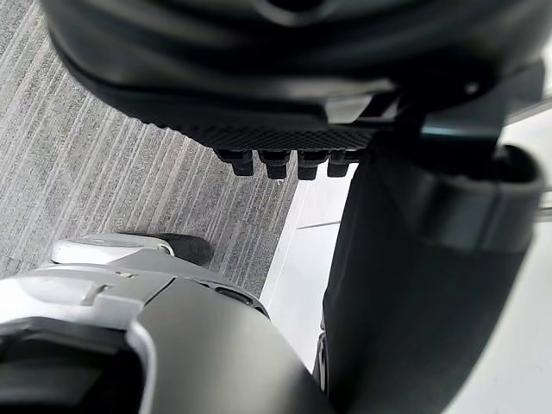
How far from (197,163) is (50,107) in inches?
11.35

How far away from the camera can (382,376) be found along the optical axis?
53 millimetres

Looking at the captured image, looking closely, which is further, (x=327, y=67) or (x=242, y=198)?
(x=242, y=198)

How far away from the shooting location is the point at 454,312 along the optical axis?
4.6cm

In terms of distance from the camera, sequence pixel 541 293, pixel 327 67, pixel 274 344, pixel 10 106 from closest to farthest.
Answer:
pixel 327 67
pixel 274 344
pixel 541 293
pixel 10 106

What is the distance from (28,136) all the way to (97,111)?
131 millimetres

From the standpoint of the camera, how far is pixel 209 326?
65mm

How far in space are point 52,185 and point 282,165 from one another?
1.913 ft

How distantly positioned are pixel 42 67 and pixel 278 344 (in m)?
0.722

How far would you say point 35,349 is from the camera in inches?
1.75

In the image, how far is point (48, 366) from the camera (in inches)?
1.68

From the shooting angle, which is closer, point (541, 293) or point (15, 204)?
point (541, 293)

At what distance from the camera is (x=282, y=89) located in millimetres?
52

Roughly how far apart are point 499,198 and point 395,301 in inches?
0.95

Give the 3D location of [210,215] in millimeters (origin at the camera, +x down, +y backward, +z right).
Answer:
(-10, -580, -172)

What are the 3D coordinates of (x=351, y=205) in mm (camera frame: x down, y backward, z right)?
(-3, -59, 15)

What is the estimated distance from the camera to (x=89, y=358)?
0.155 feet

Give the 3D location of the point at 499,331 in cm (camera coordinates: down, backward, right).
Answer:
(6.3, -14.2, 11.9)

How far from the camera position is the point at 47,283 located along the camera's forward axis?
0.204 ft

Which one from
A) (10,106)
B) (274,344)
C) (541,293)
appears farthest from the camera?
(10,106)

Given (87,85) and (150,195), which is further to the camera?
(150,195)

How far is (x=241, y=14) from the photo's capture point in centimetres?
4.4

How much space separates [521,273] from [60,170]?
68.5 cm
